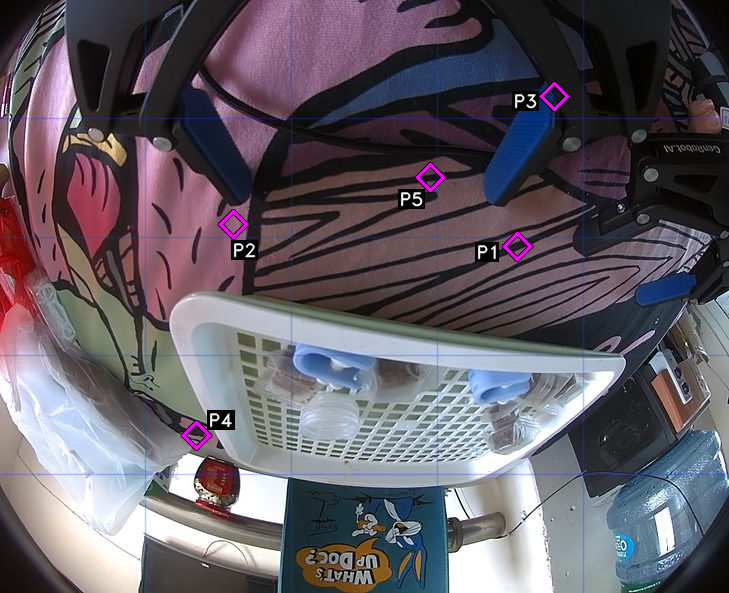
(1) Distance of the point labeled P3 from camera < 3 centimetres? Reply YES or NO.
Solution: NO
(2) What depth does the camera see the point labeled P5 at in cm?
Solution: about 11.0 centimetres
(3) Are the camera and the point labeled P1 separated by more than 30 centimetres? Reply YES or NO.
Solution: NO
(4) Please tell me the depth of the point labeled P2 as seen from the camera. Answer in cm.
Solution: about 12.1 centimetres
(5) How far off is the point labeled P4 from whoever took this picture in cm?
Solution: about 27.7 centimetres
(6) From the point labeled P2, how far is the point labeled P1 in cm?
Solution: about 14.1 centimetres
